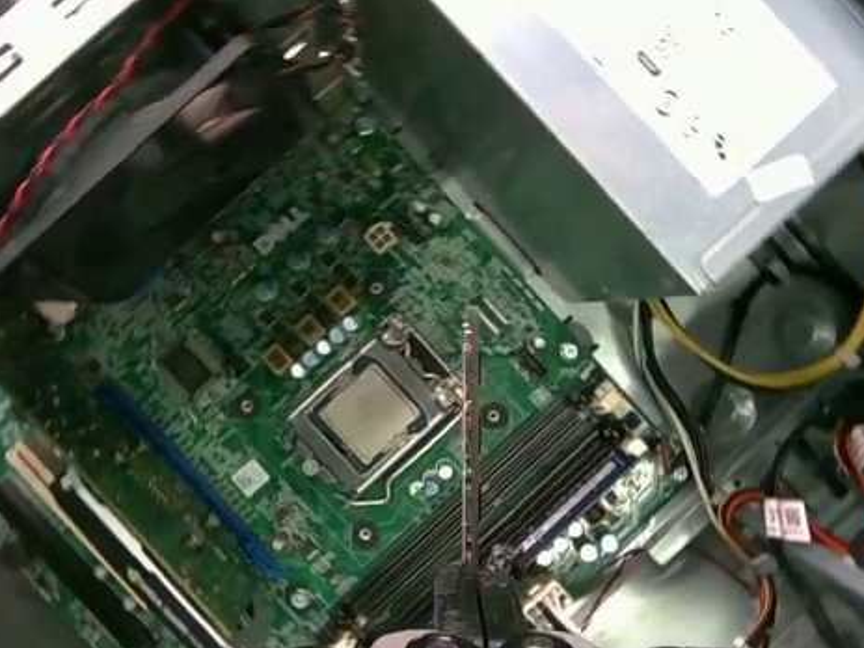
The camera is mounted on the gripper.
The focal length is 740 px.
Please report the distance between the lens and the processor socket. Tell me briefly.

Somewhere near 31.4 centimeters.

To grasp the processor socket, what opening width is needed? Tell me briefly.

roughly 6.6 centimeters

